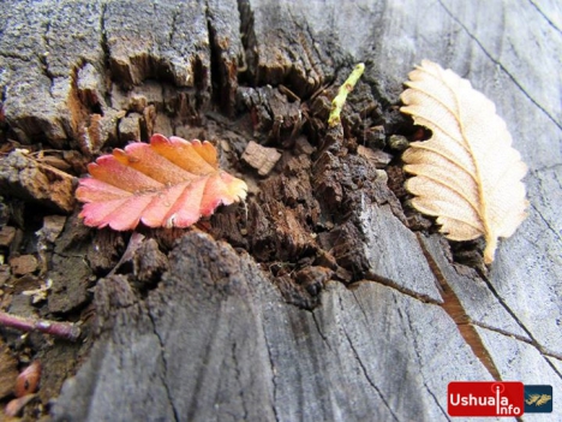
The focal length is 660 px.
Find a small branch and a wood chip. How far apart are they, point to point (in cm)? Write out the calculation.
Small branch: pixel (344, 95), depth ≈ 10.0 cm
Wood chip: pixel (261, 158), depth ≈ 9.8 cm
Offset in the image plane ≈ 1.6 cm
Depth offset = 10.0 − 9.8 = 0.2 cm
Straight-line distance = √(offset in the image plane² + depth offset²) = √(1.6² + 0.2²) = 1.6 cm
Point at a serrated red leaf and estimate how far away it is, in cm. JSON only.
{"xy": [156, 185], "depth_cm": 9.0}
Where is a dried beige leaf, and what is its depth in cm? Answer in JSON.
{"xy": [461, 159], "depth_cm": 9.6}
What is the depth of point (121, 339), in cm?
7.4
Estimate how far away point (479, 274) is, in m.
0.091
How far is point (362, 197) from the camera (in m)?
0.089
